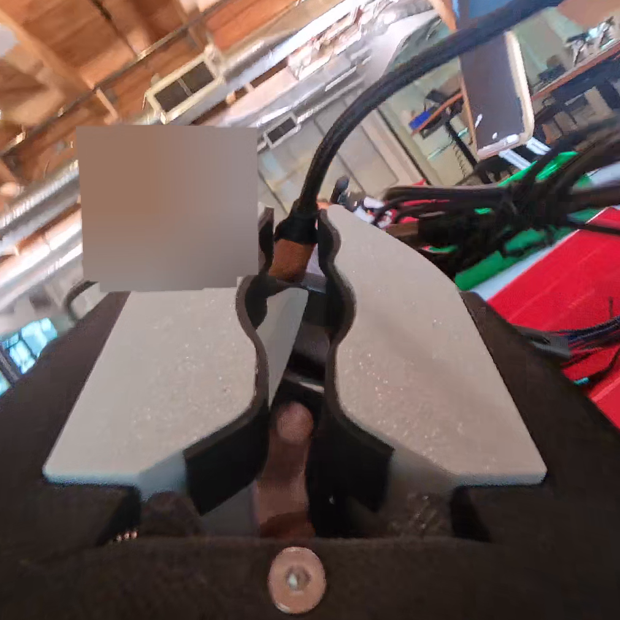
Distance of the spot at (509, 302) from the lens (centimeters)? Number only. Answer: 50.5
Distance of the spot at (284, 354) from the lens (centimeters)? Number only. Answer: 15.7
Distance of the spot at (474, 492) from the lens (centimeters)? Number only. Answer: 6.7
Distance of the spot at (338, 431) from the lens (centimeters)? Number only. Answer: 7.5
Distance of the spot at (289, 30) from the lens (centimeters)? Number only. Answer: 442.0
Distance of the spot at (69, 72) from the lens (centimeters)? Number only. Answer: 379.7
